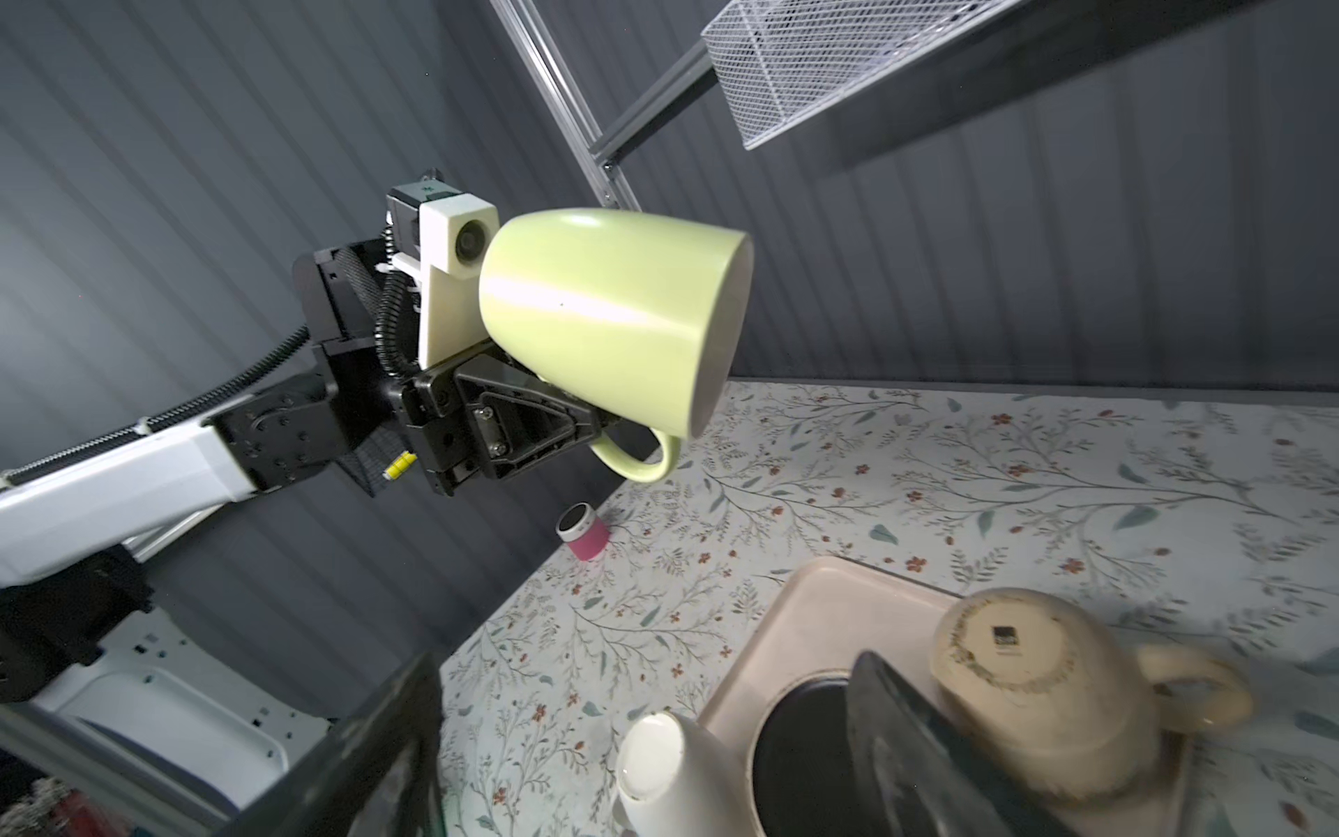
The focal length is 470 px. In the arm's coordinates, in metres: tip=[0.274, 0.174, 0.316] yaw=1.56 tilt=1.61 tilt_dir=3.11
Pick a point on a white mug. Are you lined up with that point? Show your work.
White mug: pixel (676, 771)
Where the gripper would land if lowered vertically: below the picture
Gap right in the picture ≈ -0.092 m
Gap up in the picture ≈ 0.114 m
Picture right, in the arm's axes = (cos(yaw), sin(yaw)) = (cos(1.56), sin(1.56)) = (0.011, 1.000)
Picture up, in the arm's axes = (-sin(yaw), cos(yaw)) = (-1.000, 0.011)
Move = gap right · picture right + gap up · picture up = -0.092 · (0.011, 1.000) + 0.114 · (-1.000, 0.011) = (-0.115, -0.091) m
Goal = tip + move = (0.274, 0.174) + (-0.115, -0.091) = (0.159, 0.083) m
Distance to move = √((-0.115)² + (-0.091)²) = 0.147 m
Lined up (within 0.02 m)? 0.147 ≥ 0.02, so no
